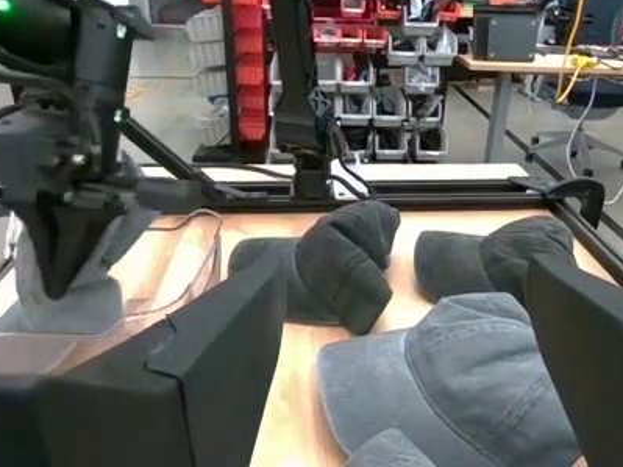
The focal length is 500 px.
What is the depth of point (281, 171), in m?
0.880
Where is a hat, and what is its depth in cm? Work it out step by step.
Location: (464, 263)
Opposite edges: (415, 274), (571, 252)
Span in the image = √((571 − 415)² + (274 − 252)²) = 158 px
Real span ≈ 17.4 cm
Distance from the camera = focal length × real span ÷ span in the image = 500 × 17.4 ÷ 158 = 55.1 cm
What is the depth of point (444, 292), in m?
0.549
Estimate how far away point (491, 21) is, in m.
2.266
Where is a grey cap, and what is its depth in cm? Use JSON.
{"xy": [331, 263], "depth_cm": 51.3}
